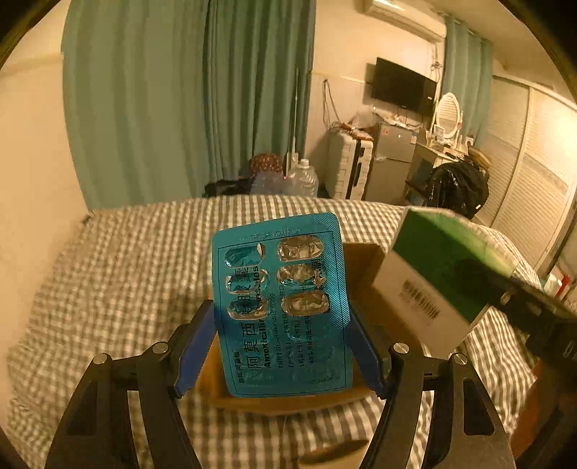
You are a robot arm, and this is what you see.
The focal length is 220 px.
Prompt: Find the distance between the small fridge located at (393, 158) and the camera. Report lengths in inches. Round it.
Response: about 64 inches

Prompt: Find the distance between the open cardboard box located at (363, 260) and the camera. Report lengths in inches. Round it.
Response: about 12 inches

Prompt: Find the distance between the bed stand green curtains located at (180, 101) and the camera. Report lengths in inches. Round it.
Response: about 43 inches

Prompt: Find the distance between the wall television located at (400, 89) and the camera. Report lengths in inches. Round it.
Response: about 58 inches

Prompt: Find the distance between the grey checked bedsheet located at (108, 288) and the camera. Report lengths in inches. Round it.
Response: about 12 inches

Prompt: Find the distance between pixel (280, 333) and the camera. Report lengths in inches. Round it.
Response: about 4 inches

